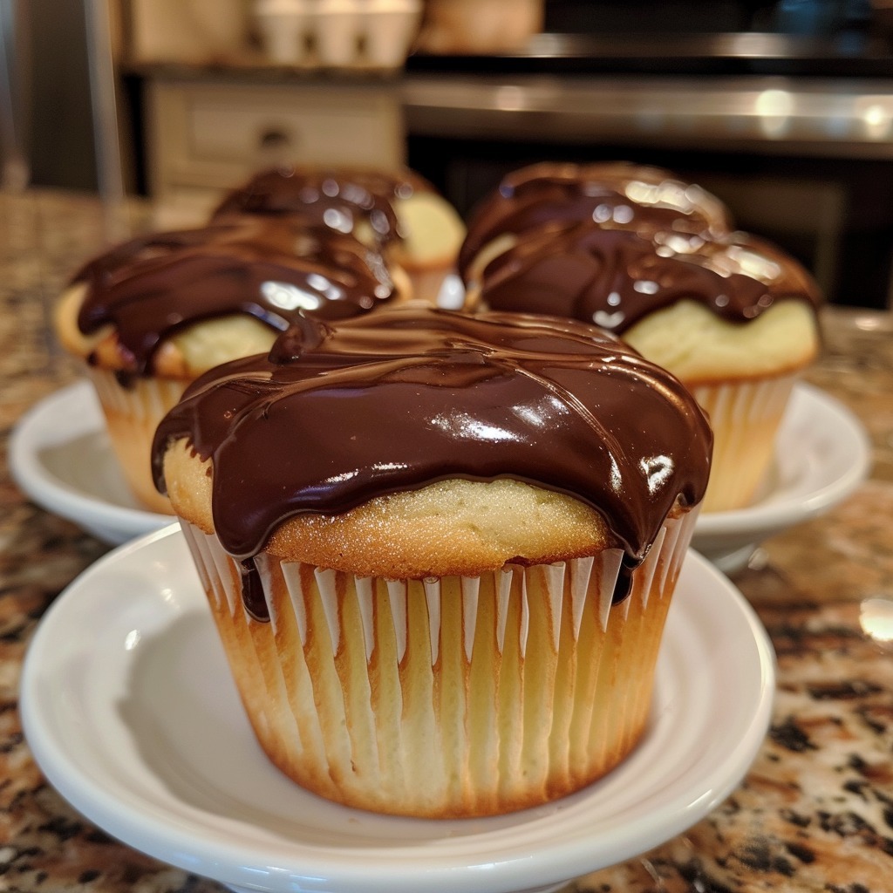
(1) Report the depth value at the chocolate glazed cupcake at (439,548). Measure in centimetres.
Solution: about 19.4 centimetres
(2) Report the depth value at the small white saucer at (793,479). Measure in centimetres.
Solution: about 31.3 centimetres
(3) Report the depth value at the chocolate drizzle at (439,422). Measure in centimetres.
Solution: about 19.3 centimetres
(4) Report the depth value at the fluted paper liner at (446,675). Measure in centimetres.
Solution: about 20.9 centimetres
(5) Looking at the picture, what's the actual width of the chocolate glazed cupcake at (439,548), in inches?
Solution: about 2.9 inches
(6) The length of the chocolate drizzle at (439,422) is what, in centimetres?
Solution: about 7.1 centimetres
